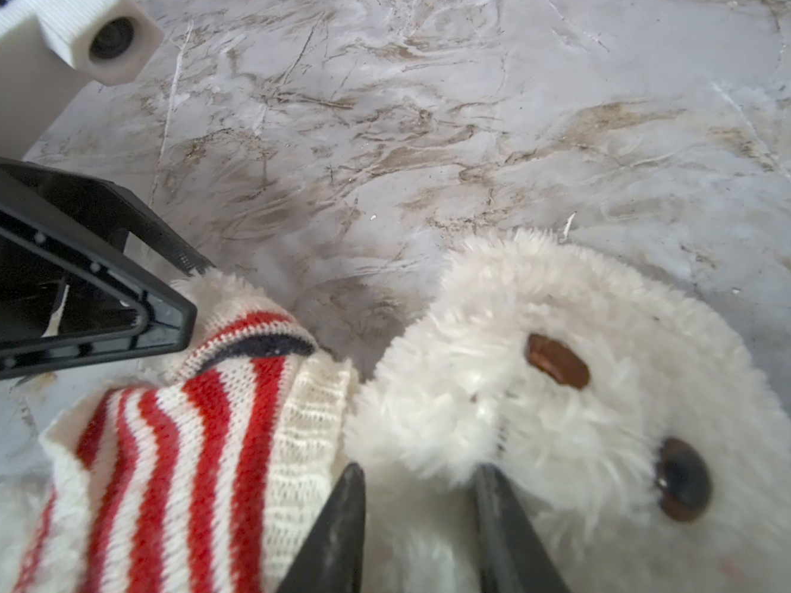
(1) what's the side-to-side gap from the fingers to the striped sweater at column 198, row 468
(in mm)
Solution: Close to 63 mm to the left.
